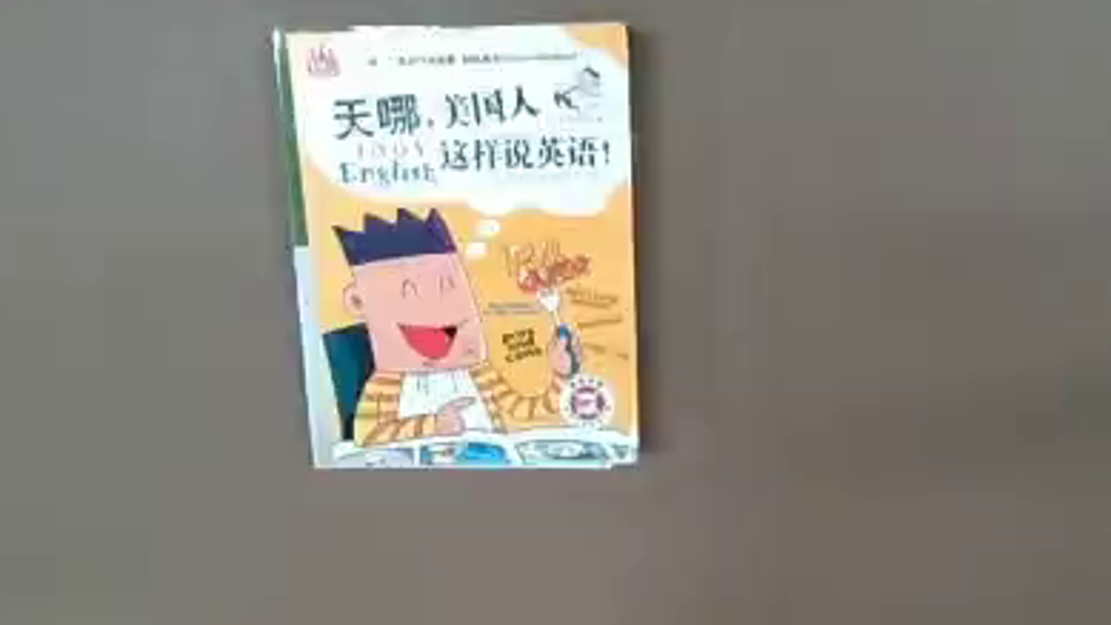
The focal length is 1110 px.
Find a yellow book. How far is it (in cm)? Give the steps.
Position in the image: (458, 155)
Opposite edges: (451, 30), (463, 464)
Size in the image = √((463 − 451)² + (464 − 30)²) = 434 px
Physical size ≈ 22.8 cm
Distance from the camera = focal length × physical size / size in the image = 1110 × 22.8 / 434 = 58.3 cm
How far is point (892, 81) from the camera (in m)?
0.587
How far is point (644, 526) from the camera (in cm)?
65.3
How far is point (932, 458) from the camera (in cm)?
64.3
